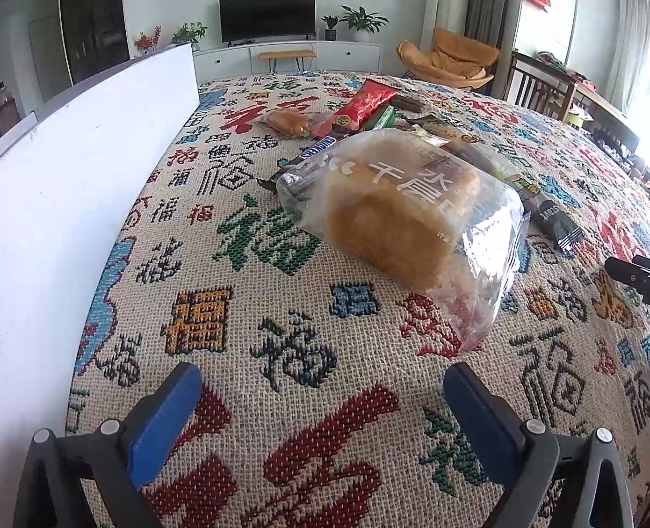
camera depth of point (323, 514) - 7.6 cm.
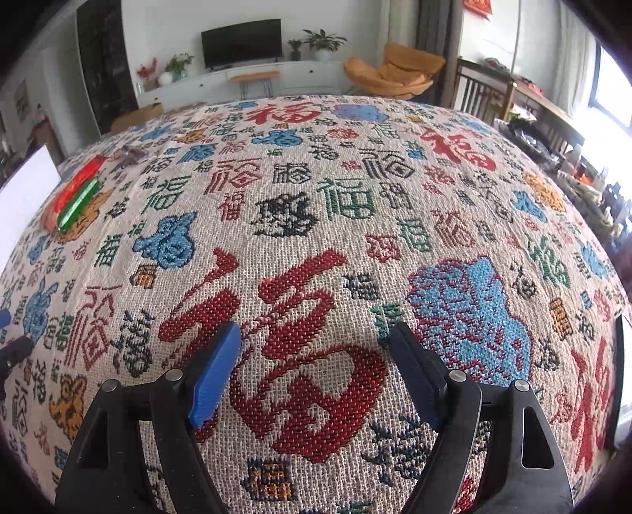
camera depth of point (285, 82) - 201.8 cm.
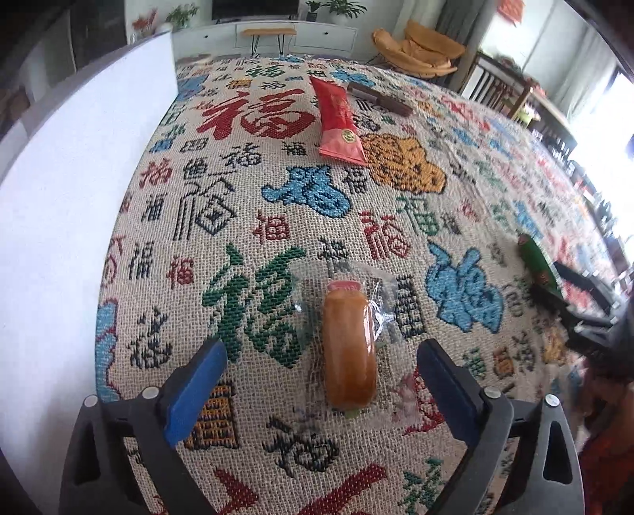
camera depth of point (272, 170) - 17.2 cm.
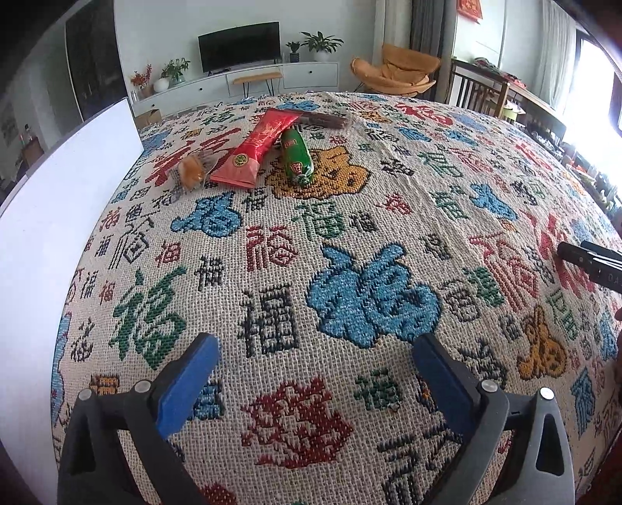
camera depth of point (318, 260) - 14.5 cm.
